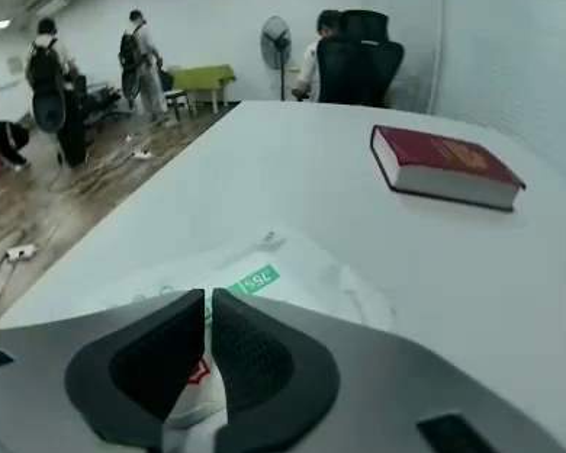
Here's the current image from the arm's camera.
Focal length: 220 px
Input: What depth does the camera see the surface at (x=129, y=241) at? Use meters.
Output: About 0.194 meters.
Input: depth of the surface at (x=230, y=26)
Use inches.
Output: Roughly 101.4 inches from the viewpoint.
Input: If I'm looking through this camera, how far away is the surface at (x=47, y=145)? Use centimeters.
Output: Looks like 212.9 centimeters.
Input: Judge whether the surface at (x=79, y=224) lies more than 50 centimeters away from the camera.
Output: yes
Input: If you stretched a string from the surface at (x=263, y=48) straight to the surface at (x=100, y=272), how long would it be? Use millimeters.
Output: I get 3846 millimeters.
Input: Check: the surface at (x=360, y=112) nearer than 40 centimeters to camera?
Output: no
